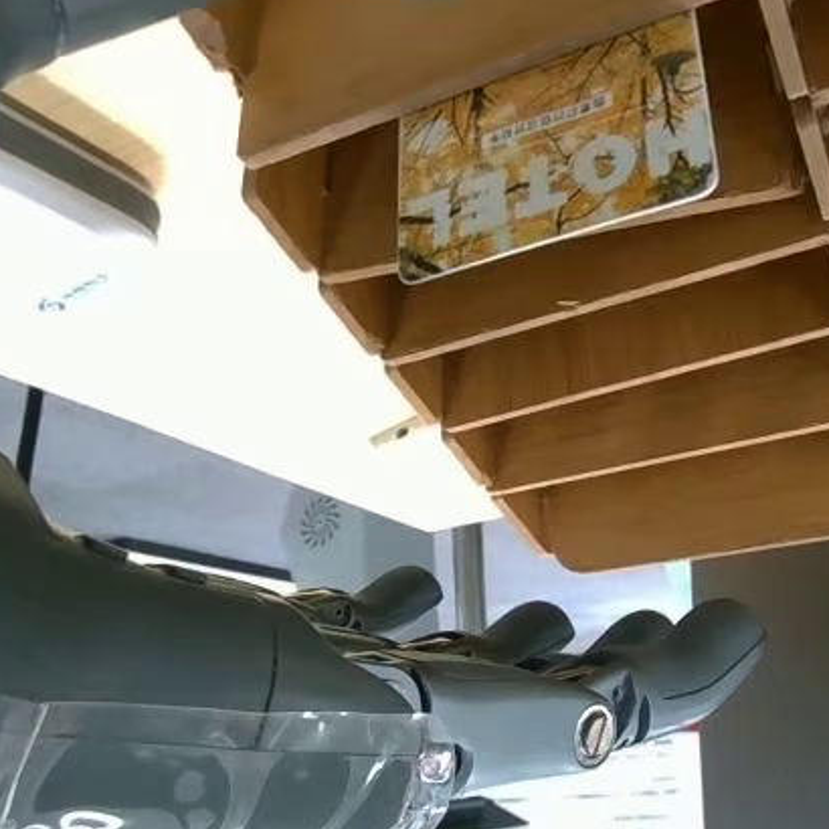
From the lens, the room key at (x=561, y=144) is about 13.9 centimeters away.
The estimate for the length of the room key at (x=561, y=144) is 5.5 centimeters.
